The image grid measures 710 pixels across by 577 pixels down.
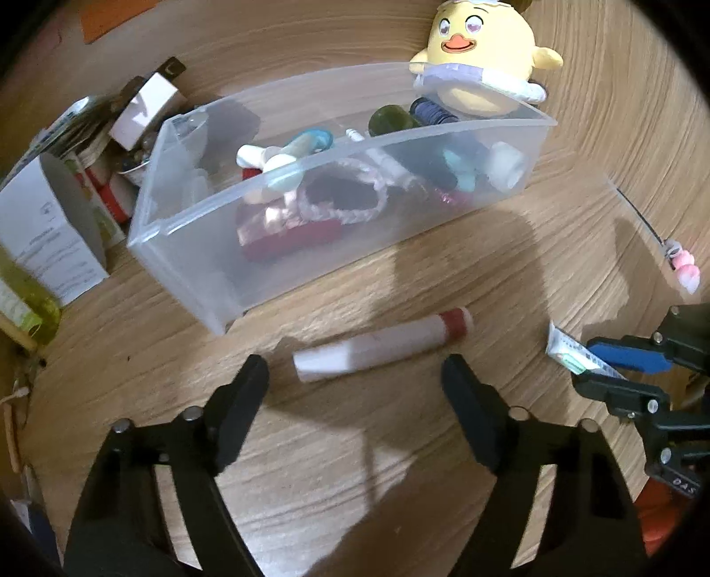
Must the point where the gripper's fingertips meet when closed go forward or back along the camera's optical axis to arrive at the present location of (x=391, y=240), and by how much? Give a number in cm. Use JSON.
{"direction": "forward", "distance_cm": 2.6}

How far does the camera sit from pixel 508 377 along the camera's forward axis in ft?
0.378

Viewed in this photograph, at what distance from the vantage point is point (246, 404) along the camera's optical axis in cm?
8.7

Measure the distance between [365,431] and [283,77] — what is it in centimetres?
36.1

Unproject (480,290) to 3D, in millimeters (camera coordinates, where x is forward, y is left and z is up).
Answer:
(144, -72, -2)

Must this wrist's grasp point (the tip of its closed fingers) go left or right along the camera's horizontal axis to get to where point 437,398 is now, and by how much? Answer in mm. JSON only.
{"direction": "right", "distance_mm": 38}

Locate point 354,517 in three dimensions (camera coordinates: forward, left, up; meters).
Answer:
(0.085, 0.000, -0.098)

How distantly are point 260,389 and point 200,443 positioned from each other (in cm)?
4.1

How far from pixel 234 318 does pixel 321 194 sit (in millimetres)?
83

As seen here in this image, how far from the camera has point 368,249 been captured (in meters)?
0.154

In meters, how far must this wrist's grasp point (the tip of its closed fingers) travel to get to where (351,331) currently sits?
0.014

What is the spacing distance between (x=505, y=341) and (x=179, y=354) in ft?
0.592

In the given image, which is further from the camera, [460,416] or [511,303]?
[511,303]

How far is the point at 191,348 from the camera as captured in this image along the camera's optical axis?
13.2 centimetres

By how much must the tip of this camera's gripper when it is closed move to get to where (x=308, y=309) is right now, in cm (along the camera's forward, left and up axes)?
(1.3, 2.4, 2.3)

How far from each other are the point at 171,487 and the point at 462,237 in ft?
0.746

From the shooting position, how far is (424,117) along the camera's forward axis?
7.21 inches

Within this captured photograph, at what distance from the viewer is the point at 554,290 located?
0.459 feet

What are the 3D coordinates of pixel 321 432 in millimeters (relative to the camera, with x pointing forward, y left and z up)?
(108, 15, -64)

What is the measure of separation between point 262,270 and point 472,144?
125 mm

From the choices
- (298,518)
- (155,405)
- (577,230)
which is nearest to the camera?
(298,518)

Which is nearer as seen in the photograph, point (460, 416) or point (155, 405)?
point (460, 416)

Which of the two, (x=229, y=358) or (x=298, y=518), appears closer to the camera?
(x=298, y=518)

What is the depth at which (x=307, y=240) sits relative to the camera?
0.124 meters

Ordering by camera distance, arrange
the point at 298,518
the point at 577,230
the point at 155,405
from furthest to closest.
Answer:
the point at 577,230
the point at 155,405
the point at 298,518

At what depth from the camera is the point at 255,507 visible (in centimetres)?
8.7

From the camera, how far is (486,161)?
0.448 ft
